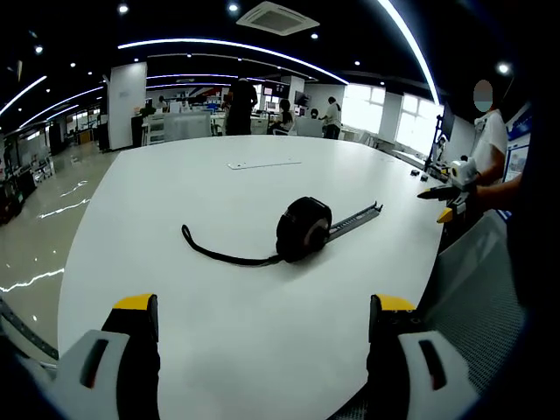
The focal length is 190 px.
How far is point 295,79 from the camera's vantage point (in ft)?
19.37

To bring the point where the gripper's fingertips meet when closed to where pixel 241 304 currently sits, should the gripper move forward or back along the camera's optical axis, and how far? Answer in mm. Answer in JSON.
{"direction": "forward", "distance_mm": 79}

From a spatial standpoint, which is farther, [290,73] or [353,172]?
[290,73]

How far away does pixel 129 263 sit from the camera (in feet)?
0.68

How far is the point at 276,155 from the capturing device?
0.77 m

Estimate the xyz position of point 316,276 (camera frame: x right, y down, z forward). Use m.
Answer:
(0.062, 0.089, 0.243)

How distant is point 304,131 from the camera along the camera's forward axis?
175.8 centimetres

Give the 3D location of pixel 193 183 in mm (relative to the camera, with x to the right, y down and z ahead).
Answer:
(-205, -79, 452)

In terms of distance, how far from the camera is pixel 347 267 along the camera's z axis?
0.26 metres

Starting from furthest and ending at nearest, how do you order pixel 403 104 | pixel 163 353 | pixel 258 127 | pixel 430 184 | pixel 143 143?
pixel 403 104 → pixel 258 127 → pixel 143 143 → pixel 430 184 → pixel 163 353

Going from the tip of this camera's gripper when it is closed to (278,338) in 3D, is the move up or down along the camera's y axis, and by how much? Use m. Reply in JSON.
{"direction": "down", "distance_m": 0.073}

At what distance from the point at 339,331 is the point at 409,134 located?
20.236 ft

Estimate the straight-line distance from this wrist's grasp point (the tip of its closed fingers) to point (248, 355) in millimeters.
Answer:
90

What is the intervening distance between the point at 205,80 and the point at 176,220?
7.15 m

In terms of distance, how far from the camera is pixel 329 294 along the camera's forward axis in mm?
218

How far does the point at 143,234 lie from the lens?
0.858 feet

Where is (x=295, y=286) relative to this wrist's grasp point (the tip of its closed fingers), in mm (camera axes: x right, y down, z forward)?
(27, 36, 111)

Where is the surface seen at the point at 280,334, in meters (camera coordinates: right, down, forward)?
(0.009, 0.129, 0.167)

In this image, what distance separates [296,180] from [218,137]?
733 mm

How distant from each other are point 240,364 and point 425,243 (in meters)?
0.46

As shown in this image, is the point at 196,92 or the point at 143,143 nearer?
the point at 143,143

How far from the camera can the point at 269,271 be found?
24.3 centimetres

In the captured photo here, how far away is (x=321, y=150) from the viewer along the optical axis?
104.8cm

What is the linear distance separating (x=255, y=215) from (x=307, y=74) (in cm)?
725.9

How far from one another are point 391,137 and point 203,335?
6.26 metres

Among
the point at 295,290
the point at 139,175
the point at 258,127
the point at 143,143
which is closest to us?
the point at 295,290
